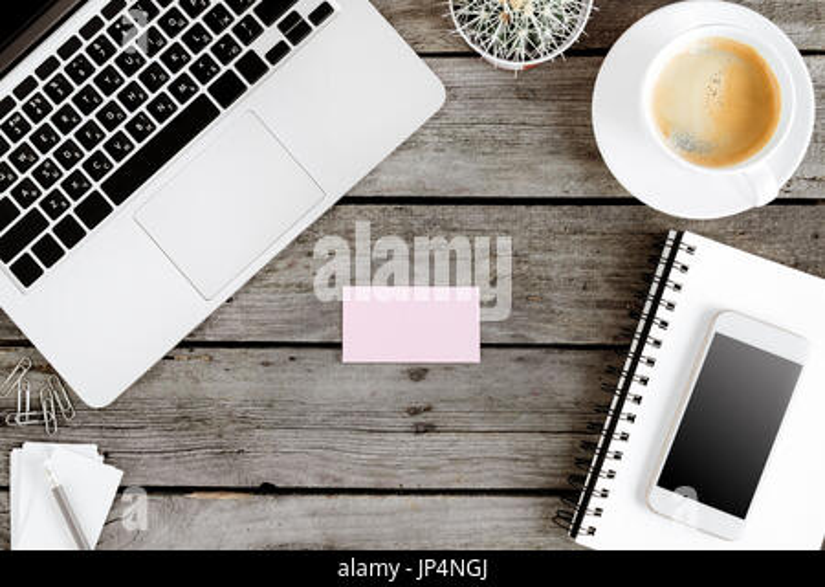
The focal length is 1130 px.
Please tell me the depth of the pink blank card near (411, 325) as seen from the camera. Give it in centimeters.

74.5 cm.

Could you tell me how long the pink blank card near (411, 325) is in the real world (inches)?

3.5 in.

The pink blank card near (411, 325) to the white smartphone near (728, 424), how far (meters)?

0.215 m.

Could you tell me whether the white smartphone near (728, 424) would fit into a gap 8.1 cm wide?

Yes.

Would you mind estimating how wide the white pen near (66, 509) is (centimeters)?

0.6 cm.

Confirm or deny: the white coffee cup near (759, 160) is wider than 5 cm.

Yes.

